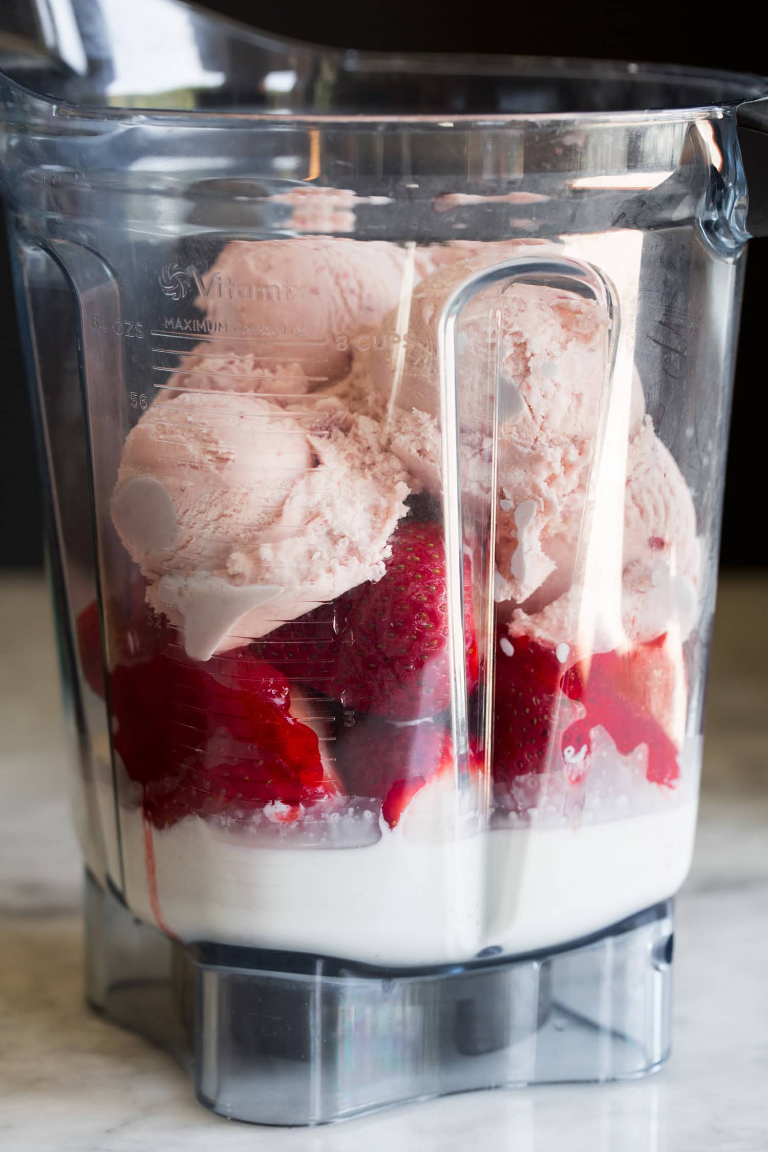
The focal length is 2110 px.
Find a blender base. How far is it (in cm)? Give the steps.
Location: (381, 1014)
Edge pixels: (91, 1005), (667, 1019)
Apparent span = sqrt((667 - 91)^2 + (1019 - 1005)^2) = 576 px
Real span: about 12.5 cm
Distance from the camera = focal length * real span / apparent span = 2110 * 12.5 / 576 = 45.8 cm
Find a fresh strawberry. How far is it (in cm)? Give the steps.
Location: (212, 738)
Edge pixels: (111, 696), (334, 784)
Apparent span = sqrt((334 - 111)^2 + (784 - 696)^2) = 240 px
Real span: about 4.9 cm
Distance from the camera = focal length * real span / apparent span = 2110 * 4.9 / 240 = 43.1 cm
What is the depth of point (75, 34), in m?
0.544
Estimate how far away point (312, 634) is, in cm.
41.9
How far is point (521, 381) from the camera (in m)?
0.418
